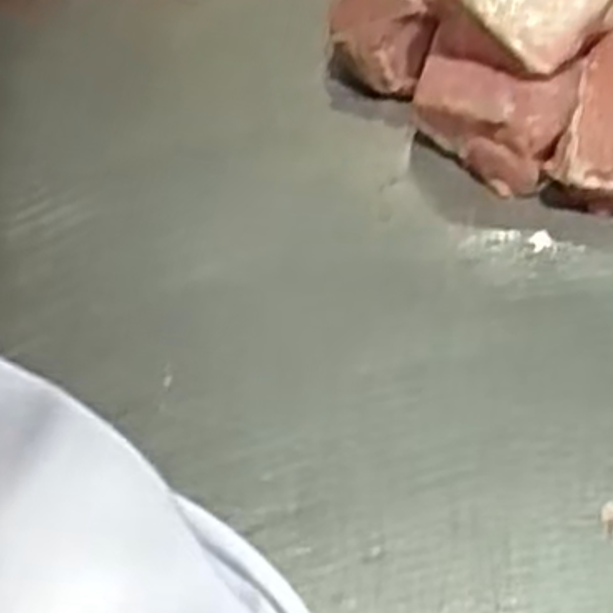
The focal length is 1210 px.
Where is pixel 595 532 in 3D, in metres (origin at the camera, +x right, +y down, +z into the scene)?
(0.155, 0.121, 0.642)

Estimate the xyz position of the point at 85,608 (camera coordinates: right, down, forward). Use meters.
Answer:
(-0.054, 0.073, 0.295)

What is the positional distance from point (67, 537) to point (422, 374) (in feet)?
1.550

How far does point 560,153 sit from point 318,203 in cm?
17.8

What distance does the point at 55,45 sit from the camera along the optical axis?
41.94 inches

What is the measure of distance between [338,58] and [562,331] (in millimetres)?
348

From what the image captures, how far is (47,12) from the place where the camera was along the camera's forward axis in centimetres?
111.5

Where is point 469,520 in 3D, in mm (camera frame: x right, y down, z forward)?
(89, 117, 658)

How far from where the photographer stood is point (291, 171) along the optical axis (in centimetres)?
91.5

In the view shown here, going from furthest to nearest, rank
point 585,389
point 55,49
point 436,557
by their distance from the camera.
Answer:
point 55,49 → point 585,389 → point 436,557

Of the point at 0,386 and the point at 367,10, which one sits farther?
the point at 367,10

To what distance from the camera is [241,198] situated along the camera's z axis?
89.8 centimetres

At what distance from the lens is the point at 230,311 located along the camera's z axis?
813 mm

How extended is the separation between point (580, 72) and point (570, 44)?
0.072 ft

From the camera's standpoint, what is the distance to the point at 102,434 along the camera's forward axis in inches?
12.79

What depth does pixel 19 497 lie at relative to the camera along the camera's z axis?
295 millimetres

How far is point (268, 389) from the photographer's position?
76.2cm

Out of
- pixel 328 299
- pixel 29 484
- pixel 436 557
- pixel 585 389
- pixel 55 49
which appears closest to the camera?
pixel 29 484

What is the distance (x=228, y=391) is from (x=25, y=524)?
18.80 inches

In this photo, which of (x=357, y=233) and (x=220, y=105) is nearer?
(x=357, y=233)

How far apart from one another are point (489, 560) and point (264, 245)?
1.007ft

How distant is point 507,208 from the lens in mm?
872
